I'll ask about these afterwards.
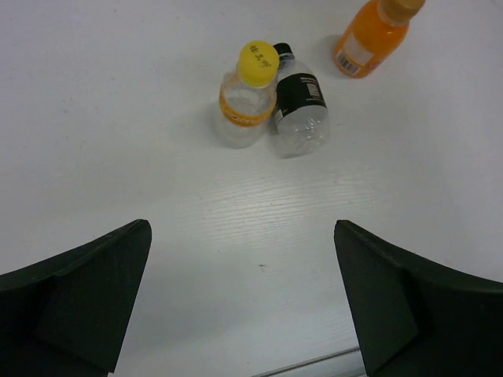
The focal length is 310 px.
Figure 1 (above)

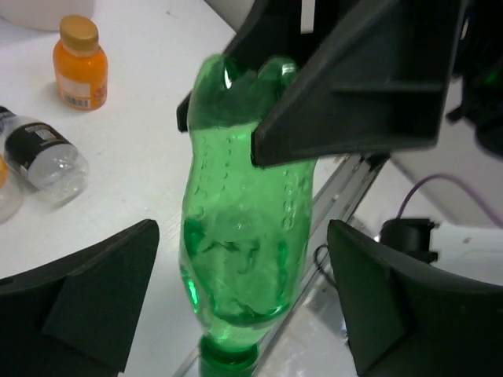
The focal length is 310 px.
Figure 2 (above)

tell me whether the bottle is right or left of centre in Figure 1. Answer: right
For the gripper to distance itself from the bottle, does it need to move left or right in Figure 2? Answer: right
